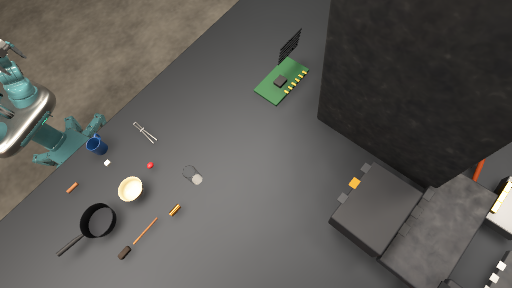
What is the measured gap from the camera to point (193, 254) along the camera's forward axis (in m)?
1.295

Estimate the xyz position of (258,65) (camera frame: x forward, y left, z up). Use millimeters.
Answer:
(1658, -14, 439)

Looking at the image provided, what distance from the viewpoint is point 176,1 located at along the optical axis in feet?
10.518

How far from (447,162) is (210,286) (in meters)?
1.024

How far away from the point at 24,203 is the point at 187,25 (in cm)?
221.0

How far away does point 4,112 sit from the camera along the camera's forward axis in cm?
169.7

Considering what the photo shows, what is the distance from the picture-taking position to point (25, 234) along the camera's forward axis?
4.712 ft

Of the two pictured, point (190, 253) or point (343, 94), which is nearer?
point (343, 94)

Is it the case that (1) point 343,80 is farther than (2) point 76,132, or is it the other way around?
(2) point 76,132

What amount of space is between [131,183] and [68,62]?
2.316 m

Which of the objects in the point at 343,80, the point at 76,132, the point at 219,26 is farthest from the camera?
the point at 76,132

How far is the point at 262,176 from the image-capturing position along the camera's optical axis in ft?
4.579

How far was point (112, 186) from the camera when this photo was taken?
147.8 centimetres

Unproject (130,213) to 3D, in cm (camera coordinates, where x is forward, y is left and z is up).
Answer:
(140.8, 59.7, -33.0)

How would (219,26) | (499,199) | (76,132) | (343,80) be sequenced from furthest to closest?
1. (76,132)
2. (219,26)
3. (499,199)
4. (343,80)

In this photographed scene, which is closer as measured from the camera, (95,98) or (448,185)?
(448,185)

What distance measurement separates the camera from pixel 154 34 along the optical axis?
120.10 inches

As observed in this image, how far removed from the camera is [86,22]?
326.2cm

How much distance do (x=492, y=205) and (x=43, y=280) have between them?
1923 millimetres

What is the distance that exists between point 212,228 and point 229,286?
25.0 cm

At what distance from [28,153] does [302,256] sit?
8.800 ft

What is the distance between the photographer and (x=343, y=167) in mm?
1362

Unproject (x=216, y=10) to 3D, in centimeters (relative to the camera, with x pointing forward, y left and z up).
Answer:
(307.1, 40.9, 138.4)
